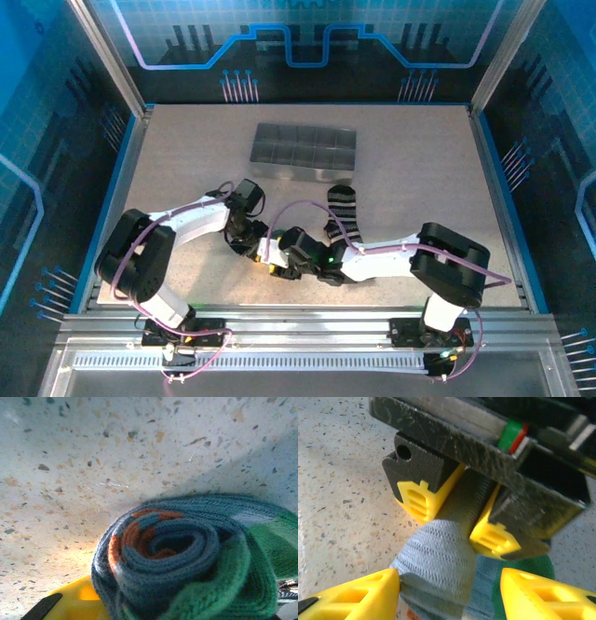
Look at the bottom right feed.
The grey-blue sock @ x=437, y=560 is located 13mm from the end effector's fingertips.
